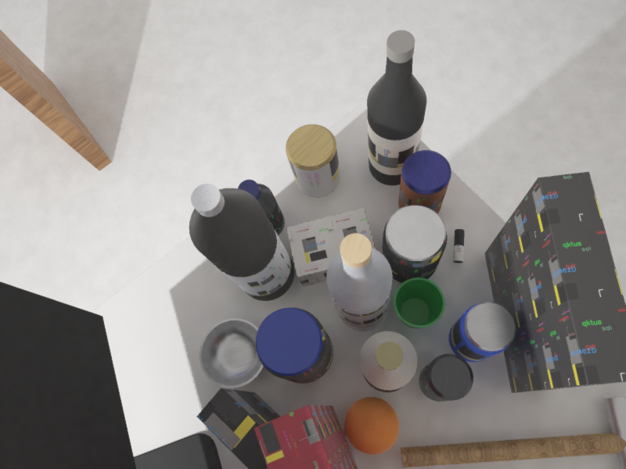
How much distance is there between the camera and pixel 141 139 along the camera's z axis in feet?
6.51

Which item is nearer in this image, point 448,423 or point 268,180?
point 448,423

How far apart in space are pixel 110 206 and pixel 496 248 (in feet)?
5.10

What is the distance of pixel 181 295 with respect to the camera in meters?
0.82

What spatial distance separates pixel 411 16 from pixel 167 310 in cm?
165.8

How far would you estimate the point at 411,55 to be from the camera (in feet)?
1.88

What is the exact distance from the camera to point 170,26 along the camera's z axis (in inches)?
84.17

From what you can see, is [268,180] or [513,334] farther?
[268,180]

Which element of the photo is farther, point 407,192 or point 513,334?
point 407,192

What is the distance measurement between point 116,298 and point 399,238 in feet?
1.51

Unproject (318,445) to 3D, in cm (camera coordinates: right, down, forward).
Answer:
(0.4, 18.3, 45.5)

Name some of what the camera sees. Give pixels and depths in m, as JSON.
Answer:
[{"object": "jar", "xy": [294, 345], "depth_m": 0.632}, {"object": "can", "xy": [314, 159], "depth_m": 0.745}, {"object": "bottle", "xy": [388, 361], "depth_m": 0.570}]

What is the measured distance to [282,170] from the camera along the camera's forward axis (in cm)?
86.8

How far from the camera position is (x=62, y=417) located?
1.811ft

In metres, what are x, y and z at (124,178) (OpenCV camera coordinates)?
(-0.696, -0.207, 1.941)

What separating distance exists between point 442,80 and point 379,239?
130.1 cm

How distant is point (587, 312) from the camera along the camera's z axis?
18.94 inches

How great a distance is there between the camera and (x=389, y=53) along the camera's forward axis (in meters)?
0.57
